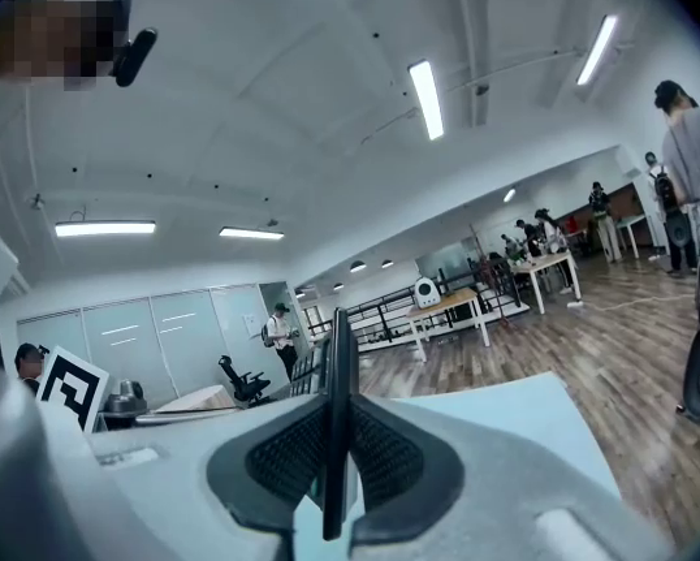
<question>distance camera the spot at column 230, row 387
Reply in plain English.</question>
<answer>The camera sees the spot at column 230, row 387 at a depth of 2.75 m.</answer>
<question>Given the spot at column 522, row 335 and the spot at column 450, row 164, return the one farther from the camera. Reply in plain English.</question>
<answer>From the camera's viewpoint, the farther of the spot at column 522, row 335 and the spot at column 450, row 164 is the spot at column 450, row 164.</answer>
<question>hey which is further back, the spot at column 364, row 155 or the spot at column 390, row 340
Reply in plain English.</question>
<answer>Measured from the camera, the farther of the spot at column 364, row 155 and the spot at column 390, row 340 is the spot at column 390, row 340.</answer>
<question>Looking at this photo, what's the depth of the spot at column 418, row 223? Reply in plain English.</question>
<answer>From where the picture was taken, the spot at column 418, row 223 is about 3.49 m away.</answer>
